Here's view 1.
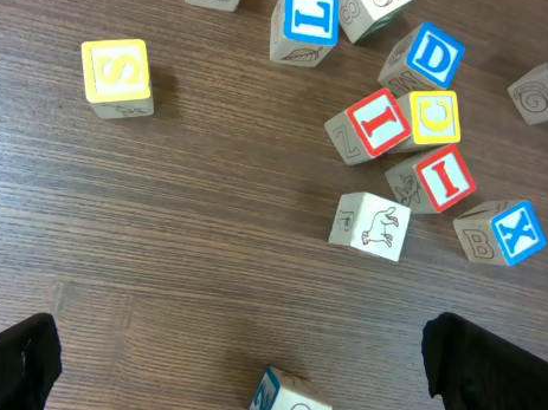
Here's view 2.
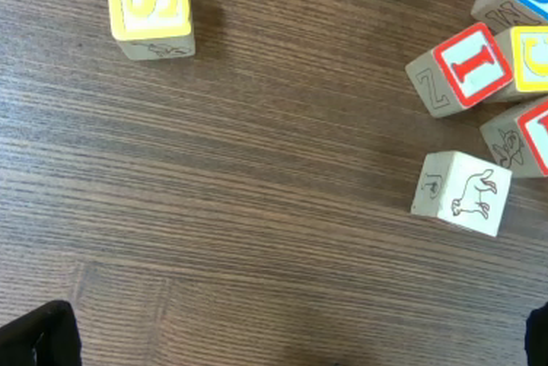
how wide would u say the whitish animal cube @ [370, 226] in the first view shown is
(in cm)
3.9 cm.

